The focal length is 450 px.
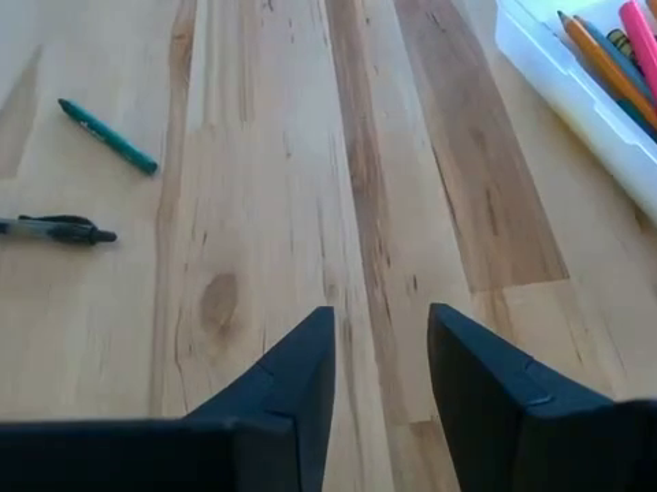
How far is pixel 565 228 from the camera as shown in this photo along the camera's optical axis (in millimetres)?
201

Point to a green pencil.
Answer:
(107,137)

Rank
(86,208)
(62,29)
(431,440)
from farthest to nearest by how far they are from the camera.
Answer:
(62,29), (86,208), (431,440)

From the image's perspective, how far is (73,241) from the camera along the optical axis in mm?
221

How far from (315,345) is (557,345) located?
0.136m

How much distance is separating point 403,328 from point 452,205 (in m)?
0.066

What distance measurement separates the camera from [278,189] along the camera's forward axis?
0.738ft

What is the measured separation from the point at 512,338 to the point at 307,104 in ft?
0.533

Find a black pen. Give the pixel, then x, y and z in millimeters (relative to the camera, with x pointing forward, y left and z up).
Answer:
[2, 224], at (224, 164, 11)

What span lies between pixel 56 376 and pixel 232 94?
17.1cm

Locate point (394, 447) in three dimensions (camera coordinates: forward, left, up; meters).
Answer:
(0.165, -0.025, -0.075)

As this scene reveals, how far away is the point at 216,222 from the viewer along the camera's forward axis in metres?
0.219

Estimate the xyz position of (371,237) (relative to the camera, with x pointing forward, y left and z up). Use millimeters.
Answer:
(207, -20, 4)

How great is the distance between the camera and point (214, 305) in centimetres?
19.8

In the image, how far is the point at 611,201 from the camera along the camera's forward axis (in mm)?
205

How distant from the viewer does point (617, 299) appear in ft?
0.600

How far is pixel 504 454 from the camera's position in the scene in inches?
2.51

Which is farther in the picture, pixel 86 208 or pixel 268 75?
pixel 268 75
